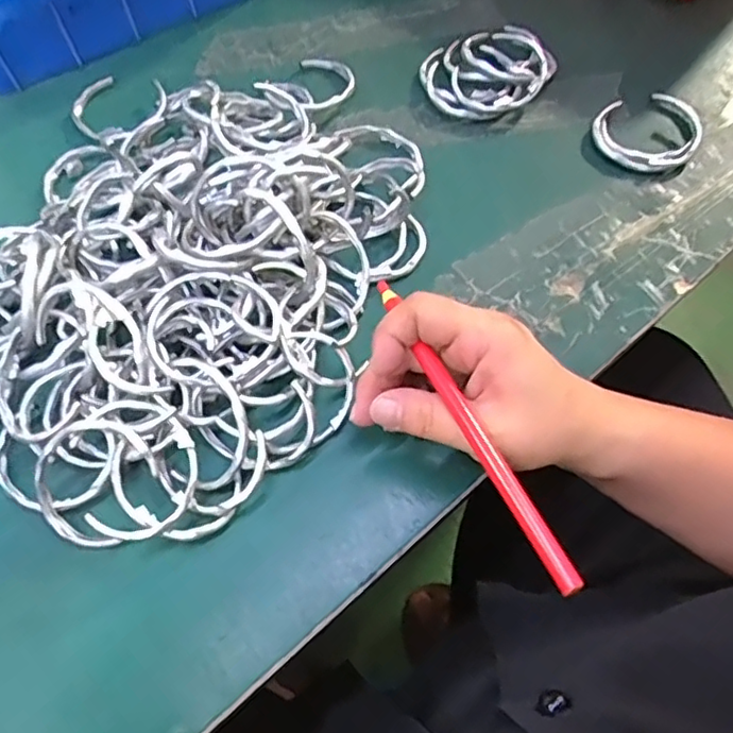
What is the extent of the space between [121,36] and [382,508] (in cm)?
38.9

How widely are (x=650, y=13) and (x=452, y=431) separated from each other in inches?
15.65

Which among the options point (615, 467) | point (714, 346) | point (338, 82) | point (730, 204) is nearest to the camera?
point (615, 467)

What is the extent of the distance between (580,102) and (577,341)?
182 mm

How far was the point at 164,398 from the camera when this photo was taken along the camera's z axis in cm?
33.1

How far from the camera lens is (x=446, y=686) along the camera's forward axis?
340 mm

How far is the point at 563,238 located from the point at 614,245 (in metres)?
0.03

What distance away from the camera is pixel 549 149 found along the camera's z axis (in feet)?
1.38

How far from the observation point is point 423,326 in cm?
28.5

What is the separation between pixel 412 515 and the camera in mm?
327

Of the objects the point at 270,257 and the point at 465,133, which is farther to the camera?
the point at 465,133

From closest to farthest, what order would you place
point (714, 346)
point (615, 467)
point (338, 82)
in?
point (615, 467)
point (338, 82)
point (714, 346)

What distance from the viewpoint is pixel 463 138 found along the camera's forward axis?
0.43m

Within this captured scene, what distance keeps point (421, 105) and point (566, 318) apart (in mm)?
185

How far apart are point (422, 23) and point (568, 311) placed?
0.26m

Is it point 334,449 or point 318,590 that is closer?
point 318,590

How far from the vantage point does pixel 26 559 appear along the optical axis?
0.32m

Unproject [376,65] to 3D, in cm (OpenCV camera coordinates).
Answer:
(0.7, -21.5, 45.8)

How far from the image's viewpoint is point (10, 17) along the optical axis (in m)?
0.42

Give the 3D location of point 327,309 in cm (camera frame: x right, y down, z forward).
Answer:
(-2.2, -3.2, 36.4)

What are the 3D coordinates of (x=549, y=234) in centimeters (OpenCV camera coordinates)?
(11.3, -8.1, 39.6)

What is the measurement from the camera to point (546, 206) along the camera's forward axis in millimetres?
410

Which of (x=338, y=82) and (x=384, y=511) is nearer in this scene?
(x=384, y=511)
